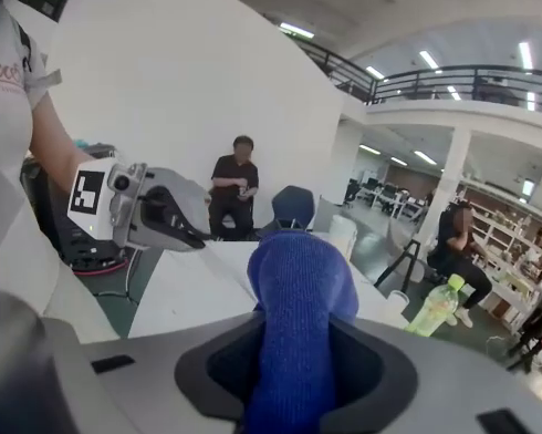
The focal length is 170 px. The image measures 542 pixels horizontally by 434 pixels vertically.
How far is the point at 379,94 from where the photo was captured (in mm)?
3311

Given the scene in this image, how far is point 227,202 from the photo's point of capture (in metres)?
1.623

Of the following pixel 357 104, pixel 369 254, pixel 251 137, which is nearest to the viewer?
pixel 251 137

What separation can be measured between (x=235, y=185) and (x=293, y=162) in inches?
33.03

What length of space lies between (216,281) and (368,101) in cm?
523.3

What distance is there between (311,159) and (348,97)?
8.927ft

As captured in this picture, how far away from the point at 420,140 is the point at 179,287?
559.7 centimetres

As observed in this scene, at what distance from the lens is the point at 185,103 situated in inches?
57.17

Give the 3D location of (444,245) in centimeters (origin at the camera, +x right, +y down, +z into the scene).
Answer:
(185.3, 27.6, 121.8)

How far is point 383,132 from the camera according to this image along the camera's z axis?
3.825 meters

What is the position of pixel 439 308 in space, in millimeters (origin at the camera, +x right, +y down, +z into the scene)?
(333, 181, 203)

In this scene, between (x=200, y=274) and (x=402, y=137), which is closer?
(x=200, y=274)

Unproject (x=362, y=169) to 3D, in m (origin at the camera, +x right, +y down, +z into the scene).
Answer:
(3.448, -1.876, 5.744)

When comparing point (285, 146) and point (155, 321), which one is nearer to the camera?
point (155, 321)

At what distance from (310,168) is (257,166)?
28.30 inches

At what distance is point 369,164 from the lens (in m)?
5.690

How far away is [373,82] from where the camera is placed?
322.3 cm

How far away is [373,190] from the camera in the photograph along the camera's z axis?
5.340 metres

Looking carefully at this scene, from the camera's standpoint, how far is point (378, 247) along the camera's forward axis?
2.677 m

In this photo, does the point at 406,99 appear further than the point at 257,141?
Yes

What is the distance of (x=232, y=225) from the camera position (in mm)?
1640

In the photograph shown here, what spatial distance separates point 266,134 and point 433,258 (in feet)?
8.065

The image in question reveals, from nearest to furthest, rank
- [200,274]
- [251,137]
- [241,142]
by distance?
[200,274]
[241,142]
[251,137]
